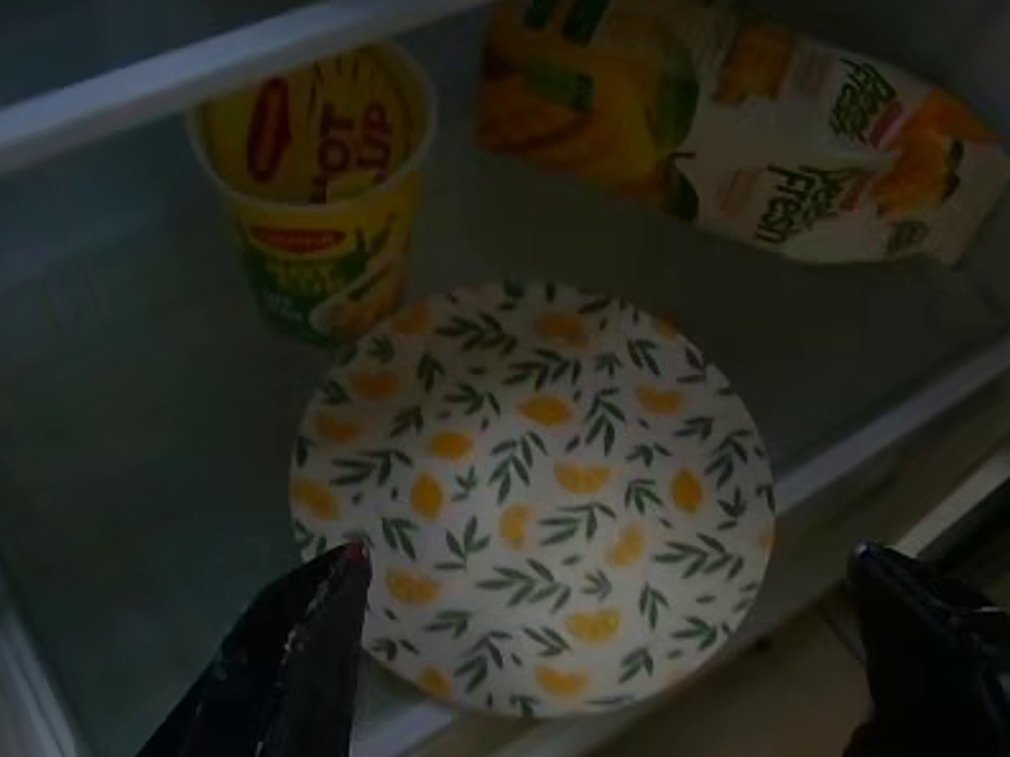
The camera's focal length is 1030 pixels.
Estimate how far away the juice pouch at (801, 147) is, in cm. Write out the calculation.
Real size ≈ 16.8 cm
Endpoints: (488, 36), (983, 213)
Apparent size = √((983 - 488)² + (213 - 36)²) = 526 px
Depth = focal length × real size / apparent size = 1030 × 16.8 / 526 = 32.9 cm
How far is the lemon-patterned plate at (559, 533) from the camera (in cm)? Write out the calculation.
Real size ≈ 13.4 cm
Endpoints: (411, 310), (662, 687)
Apparent size = √((662 - 411)² + (687 - 310)²) = 453 px
Depth = focal length × real size / apparent size = 1030 × 13.4 / 453 = 30.5 cm
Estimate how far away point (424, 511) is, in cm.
29.3
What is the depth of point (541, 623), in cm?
28.4
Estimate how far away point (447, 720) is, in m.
0.275
